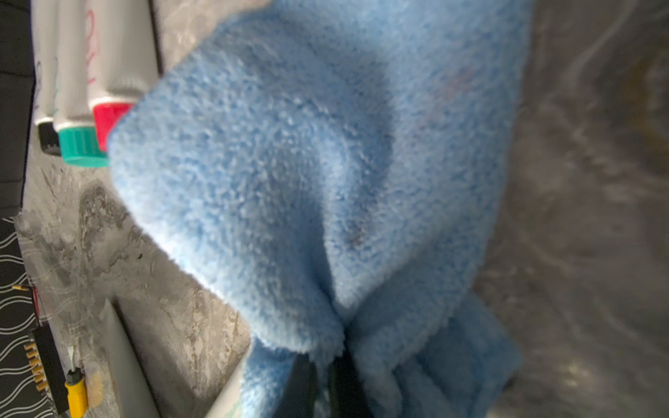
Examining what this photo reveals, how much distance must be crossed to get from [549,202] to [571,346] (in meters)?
0.038

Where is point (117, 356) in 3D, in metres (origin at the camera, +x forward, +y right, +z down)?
(0.215, -0.192, 0.130)

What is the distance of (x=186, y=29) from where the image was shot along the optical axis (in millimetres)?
120

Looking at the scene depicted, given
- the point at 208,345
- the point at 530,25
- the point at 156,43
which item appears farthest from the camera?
the point at 208,345

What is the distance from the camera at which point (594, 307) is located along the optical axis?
61 millimetres

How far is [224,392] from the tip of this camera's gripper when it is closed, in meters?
0.106

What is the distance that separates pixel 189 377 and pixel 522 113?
23.7 cm

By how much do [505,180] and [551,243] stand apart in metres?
0.019

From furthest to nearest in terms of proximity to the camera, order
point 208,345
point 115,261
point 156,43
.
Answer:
point 115,261 > point 208,345 > point 156,43

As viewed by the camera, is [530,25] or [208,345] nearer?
[530,25]

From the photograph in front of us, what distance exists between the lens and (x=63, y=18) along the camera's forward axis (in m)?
0.150

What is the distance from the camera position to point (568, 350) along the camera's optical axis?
0.064 m

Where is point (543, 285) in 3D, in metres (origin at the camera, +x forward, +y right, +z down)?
(0.065, 0.061, 0.021)

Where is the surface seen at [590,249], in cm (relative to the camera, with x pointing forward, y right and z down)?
(5.9, 6.7, 1.0)

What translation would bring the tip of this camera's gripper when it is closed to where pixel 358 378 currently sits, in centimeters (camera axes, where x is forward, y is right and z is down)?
(-2.5, 0.9, -0.3)

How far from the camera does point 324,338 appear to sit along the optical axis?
73 millimetres

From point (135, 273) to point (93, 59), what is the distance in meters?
0.153

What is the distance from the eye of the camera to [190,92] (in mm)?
55

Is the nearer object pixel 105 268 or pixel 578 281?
pixel 578 281

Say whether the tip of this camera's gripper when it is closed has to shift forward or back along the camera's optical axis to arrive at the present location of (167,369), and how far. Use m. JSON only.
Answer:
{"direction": "forward", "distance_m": 0.096}

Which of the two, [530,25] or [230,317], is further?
[230,317]

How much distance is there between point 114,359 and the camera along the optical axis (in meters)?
0.215

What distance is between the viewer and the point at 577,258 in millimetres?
61

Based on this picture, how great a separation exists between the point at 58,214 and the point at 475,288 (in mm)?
433

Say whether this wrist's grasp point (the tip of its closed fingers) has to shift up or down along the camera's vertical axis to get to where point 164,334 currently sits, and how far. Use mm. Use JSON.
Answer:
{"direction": "down", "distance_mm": 45}

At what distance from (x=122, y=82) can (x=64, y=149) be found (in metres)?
0.074

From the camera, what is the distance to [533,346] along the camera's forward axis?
0.068 metres
